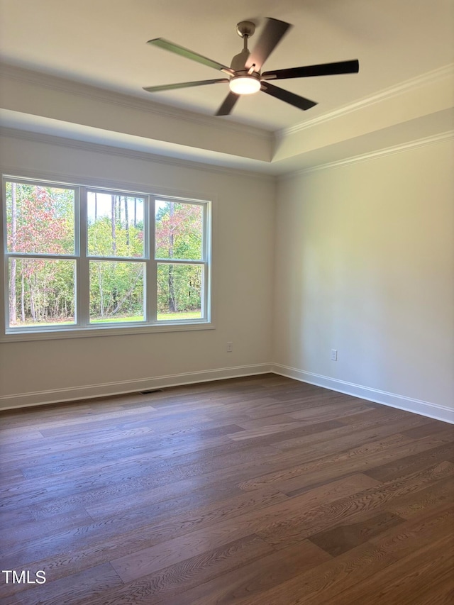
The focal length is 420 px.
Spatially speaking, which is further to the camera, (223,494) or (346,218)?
(346,218)

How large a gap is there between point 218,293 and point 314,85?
8.54ft

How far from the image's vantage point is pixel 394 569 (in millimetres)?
1878

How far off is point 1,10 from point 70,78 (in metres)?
0.93

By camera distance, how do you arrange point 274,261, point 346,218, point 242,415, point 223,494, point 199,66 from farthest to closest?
point 274,261 > point 346,218 > point 242,415 > point 199,66 > point 223,494

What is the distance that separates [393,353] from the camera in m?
4.29

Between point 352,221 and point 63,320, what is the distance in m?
3.32

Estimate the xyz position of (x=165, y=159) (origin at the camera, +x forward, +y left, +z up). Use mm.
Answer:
(4773, 702, 1632)

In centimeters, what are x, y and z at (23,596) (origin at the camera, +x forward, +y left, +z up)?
(169, 83, -120)

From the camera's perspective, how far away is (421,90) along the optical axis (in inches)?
135

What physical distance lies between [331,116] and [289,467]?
331cm

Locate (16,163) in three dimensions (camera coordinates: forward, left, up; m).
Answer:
(3.97, 2.00, 1.32)

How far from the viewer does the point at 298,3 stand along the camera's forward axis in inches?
100

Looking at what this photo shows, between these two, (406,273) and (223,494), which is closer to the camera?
(223,494)

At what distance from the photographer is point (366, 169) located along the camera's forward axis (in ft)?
14.8

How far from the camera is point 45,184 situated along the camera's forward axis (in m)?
4.19

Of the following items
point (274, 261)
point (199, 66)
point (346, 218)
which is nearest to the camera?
point (199, 66)

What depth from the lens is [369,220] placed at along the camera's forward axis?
177 inches

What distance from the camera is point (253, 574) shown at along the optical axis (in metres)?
1.84

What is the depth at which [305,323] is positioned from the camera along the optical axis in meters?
5.33

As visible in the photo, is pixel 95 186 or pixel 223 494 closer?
pixel 223 494

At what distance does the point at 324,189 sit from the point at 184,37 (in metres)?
2.62

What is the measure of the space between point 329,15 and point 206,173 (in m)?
2.63
